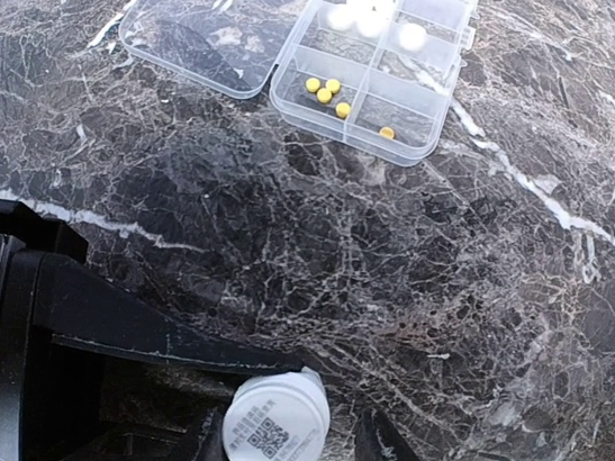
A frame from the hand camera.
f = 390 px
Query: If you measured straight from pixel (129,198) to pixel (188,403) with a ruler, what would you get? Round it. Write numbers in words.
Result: three inches
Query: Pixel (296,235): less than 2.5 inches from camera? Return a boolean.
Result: false
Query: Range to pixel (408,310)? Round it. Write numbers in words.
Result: five inches
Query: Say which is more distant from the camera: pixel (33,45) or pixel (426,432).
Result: pixel (33,45)
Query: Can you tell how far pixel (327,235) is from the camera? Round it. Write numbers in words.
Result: six inches
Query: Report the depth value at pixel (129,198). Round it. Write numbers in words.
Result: six inches
